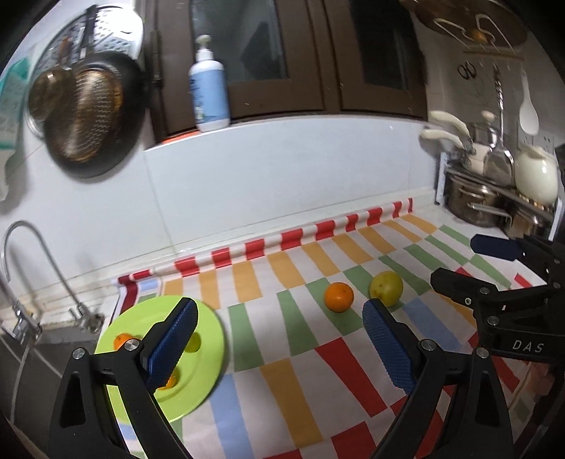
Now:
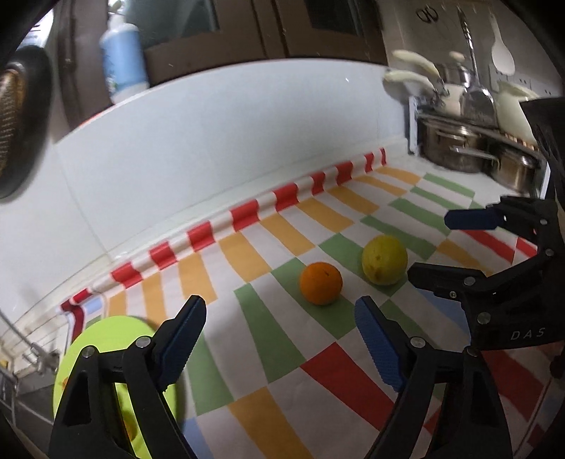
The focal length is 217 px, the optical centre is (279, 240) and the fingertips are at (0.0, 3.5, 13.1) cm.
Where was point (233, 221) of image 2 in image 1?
[282, 242]
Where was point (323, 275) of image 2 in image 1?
[342, 292]
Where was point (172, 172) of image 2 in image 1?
[241, 196]
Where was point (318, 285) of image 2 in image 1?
[337, 298]
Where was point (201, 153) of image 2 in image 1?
[265, 185]
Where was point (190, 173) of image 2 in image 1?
[255, 199]
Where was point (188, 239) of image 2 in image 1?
[244, 249]
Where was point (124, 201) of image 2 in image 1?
[198, 210]
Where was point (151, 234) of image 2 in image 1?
[215, 239]
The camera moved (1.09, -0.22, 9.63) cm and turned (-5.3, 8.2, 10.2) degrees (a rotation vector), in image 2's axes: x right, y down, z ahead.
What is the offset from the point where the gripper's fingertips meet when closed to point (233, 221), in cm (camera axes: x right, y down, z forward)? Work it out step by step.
Match in image 1: (282, 242)
Lens distortion: too large to triangulate
Estimated depth ~ 32.4 cm
Right of the camera = (x - centre x) * depth / focal length = (233 - 279) * 32.4 / 217 = -6.9 cm
Down from the camera = (y - centre y) * depth / focal length = (221 - 240) * 32.4 / 217 = -2.8 cm
Offset = (right, down, depth) - fingertips = (-6.9, -2.8, 32.4) - (0.0, 3.5, 13.1) = (-6.9, -6.3, 19.3) cm
Between the fingers? no
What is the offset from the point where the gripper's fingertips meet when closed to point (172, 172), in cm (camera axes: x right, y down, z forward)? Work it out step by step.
Match in image 1: (241, 196)
Lens distortion: too large to triangulate
Estimated depth ~ 26.6 cm
Right of the camera ~ -15.0 cm
Down from the camera ~ -9.4 cm
Offset = (right, down, depth) - fingertips = (-15.0, -9.4, 26.6) - (0.0, 3.5, 13.1) = (-15.0, -12.9, 13.5) cm
Between the fingers? no
